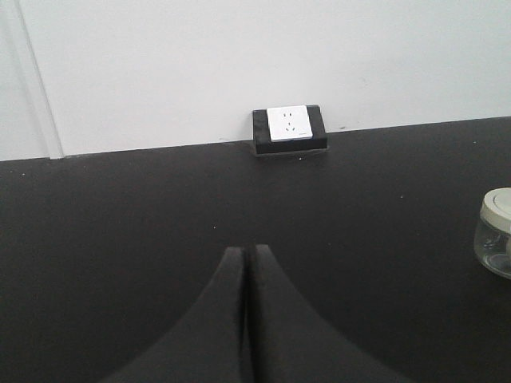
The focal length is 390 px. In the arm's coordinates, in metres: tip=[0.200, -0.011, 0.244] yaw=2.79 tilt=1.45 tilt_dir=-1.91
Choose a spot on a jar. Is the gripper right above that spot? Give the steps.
Jar: pixel (492, 242)
Spot straight below the gripper: below the image
Gap right in the image ≈ 0.258 m
Gap up in the image ≈ 0.243 m
Image right, in the arm's axes = (cos(yaw), sin(yaw)) = (cos(2.79), sin(2.79)) = (-0.939, 0.344)
Image up, in the arm's axes = (-sin(yaw), cos(yaw)) = (-0.344, -0.939)
Move = gap right · image right + gap up · image up = 0.258 · (-0.939, 0.344) + 0.243 · (-0.344, -0.939) = (-0.326, -0.139) m
Target = tip + move = (0.200, -0.011) + (-0.326, -0.139) = (-0.126, -0.150) m
Distance to move = √((-0.326)² + (-0.139)²) = 0.354 m
Lined up (within 0.02 m)? 0.354 ≥ 0.02, so no
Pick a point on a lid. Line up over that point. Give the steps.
Lid: pixel (496, 211)
Spot straight below the gripper: below the image
Gap right in the image ≈ 0.256 m
Gap up in the image ≈ 0.249 m
Image right, in the arm's axes = (cos(yaw), sin(yaw)) = (cos(2.79), sin(2.79)) = (-0.939, 0.344)
Image up, in the arm's axes = (-sin(yaw), cos(yaw)) = (-0.344, -0.939)
Move = gap right · image right + gap up · image up = 0.256 · (-0.939, 0.344) + 0.249 · (-0.344, -0.939) = (-0.326, -0.146) m
Target = tip + move = (0.200, -0.011) + (-0.326, -0.146) = (-0.126, -0.157) m
Distance to move = √((-0.326)² + (-0.146)²) = 0.357 m
Lined up to begin with (within 0.02 m)? 0.357 ≥ 0.02, so no
